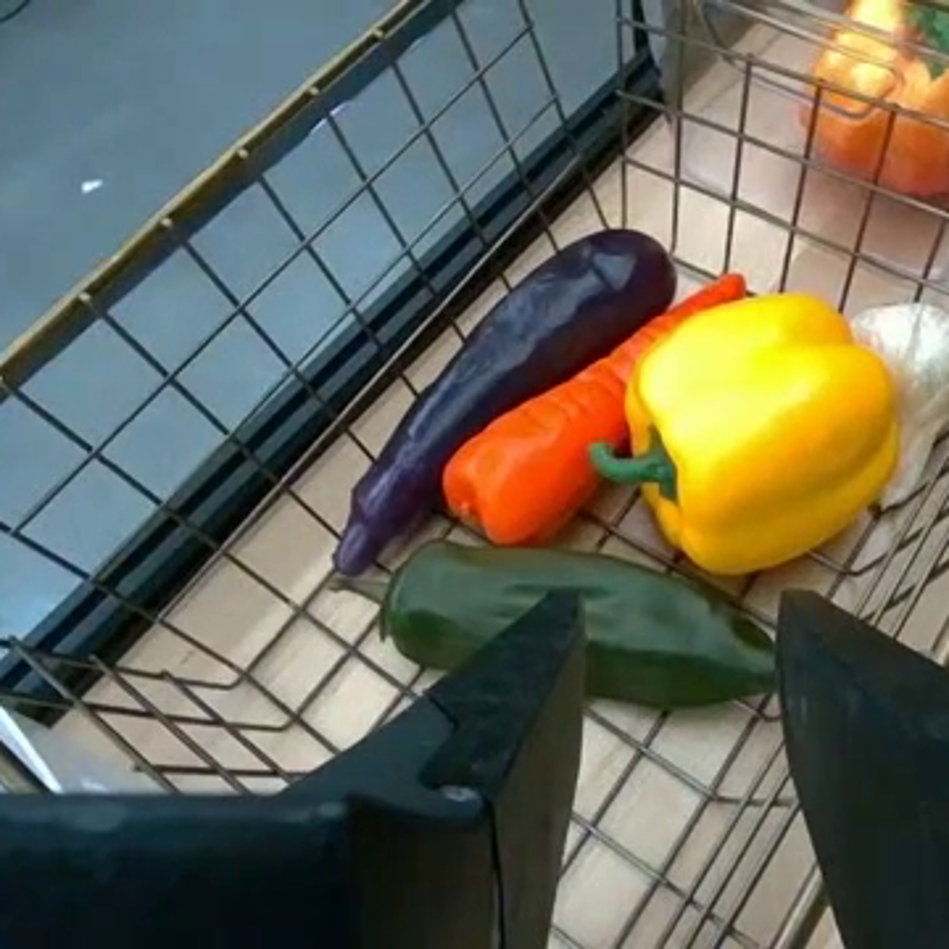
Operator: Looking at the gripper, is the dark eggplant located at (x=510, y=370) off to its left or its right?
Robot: left
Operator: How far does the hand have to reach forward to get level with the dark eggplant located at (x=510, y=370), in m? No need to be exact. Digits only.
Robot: 0.19
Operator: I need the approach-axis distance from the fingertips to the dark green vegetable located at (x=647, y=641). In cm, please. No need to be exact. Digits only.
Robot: 13
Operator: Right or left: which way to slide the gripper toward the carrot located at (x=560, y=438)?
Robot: left
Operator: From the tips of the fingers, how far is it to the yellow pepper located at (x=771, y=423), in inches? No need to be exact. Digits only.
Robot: 5
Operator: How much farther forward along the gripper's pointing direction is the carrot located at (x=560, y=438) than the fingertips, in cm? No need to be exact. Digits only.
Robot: 17
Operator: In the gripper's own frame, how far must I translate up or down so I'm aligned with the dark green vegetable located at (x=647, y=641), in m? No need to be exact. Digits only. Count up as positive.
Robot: -0.08
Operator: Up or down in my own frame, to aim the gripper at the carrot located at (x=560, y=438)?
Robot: down
